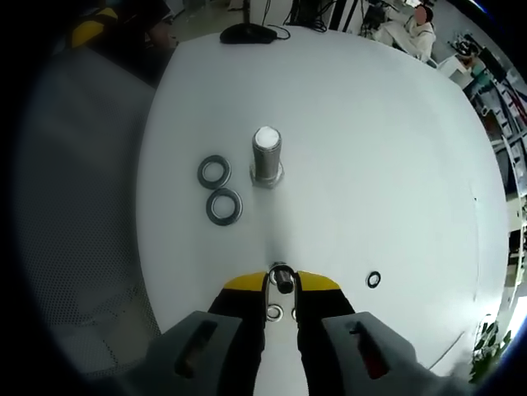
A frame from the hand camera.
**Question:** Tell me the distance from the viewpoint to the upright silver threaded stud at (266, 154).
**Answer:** 110 mm.

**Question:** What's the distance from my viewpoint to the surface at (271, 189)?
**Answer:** 167 mm.

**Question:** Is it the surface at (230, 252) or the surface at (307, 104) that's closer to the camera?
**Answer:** The surface at (230, 252).

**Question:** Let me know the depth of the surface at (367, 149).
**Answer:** 185 mm.

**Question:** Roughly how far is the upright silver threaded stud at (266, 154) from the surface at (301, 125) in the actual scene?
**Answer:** 100 mm.

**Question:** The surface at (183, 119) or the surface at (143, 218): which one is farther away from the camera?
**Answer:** The surface at (183, 119).

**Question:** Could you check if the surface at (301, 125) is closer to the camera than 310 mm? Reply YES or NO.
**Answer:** YES.

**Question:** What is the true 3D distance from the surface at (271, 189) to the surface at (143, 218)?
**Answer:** 147 mm.

